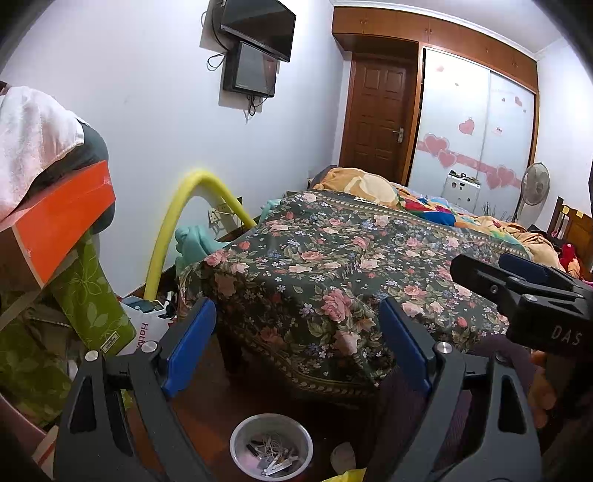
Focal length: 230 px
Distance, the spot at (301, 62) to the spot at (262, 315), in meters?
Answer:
1.981 m
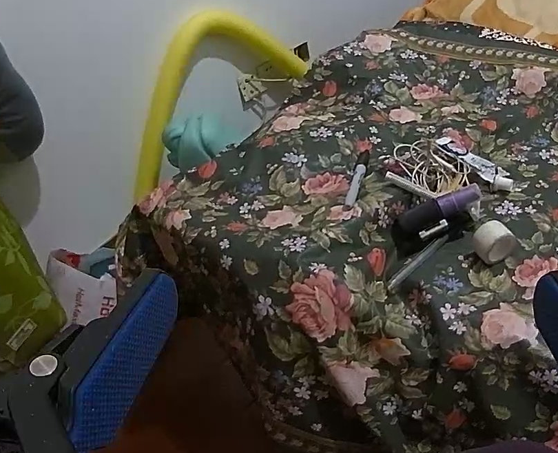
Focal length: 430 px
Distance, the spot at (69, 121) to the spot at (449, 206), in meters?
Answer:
0.919 m
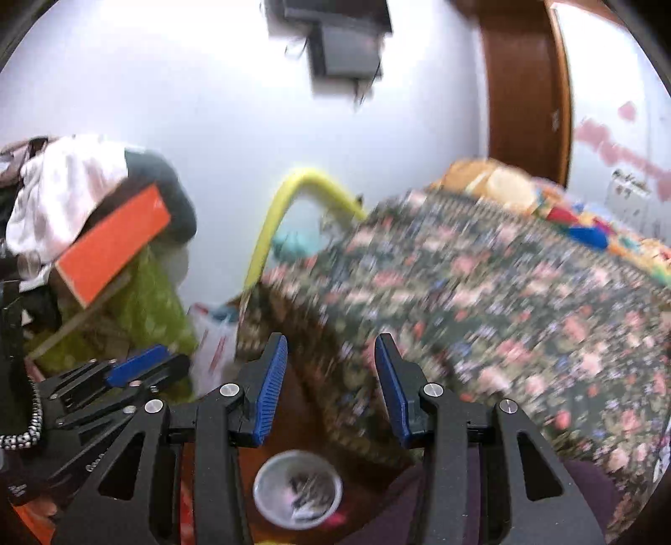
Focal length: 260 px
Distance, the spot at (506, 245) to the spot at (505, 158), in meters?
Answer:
2.518 m
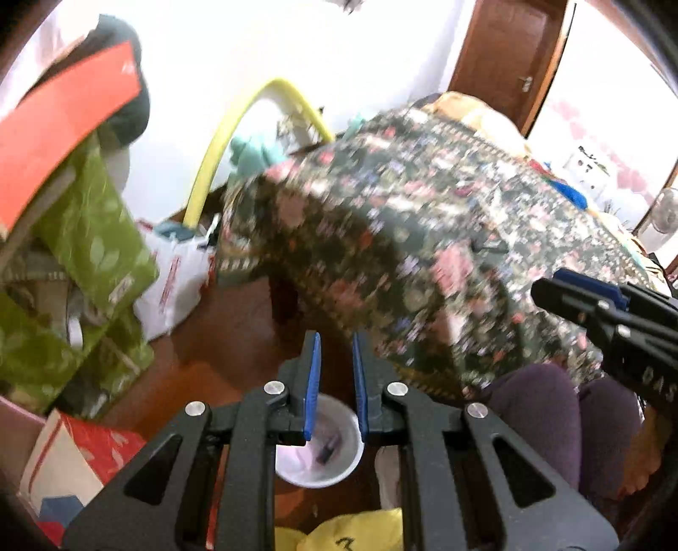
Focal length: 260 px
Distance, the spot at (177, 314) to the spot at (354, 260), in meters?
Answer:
0.590 m
